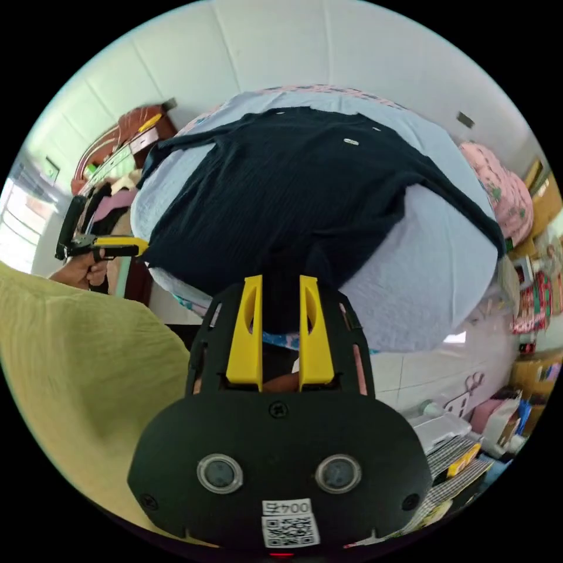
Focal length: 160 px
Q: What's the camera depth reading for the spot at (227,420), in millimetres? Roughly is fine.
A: approx. 41 mm
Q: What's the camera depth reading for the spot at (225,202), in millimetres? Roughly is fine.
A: approx. 297 mm
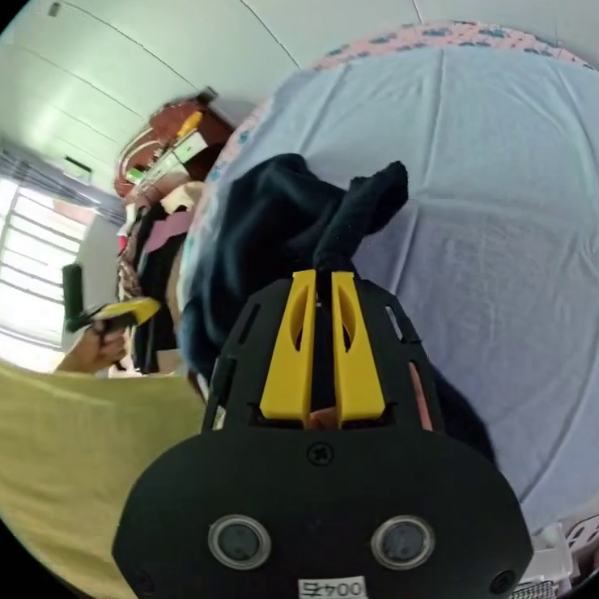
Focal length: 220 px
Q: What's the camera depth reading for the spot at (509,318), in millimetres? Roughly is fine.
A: approx. 210 mm
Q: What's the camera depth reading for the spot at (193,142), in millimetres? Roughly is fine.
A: approx. 1173 mm
